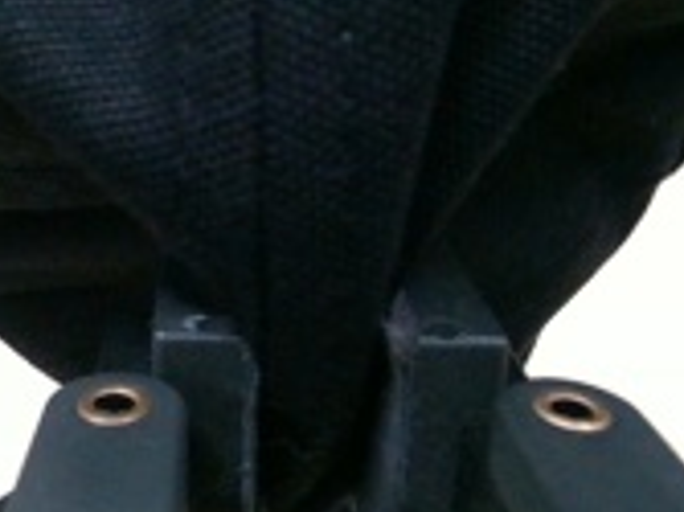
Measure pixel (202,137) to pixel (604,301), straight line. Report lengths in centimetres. About 29.2 centimetres.
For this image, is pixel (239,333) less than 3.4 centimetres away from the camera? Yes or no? No.
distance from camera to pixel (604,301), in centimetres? About 33.8 centimetres.
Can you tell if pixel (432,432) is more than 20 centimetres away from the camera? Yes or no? No.
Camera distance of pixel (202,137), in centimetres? About 6.6 centimetres.
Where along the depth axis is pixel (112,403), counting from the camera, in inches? About 2.8 inches.
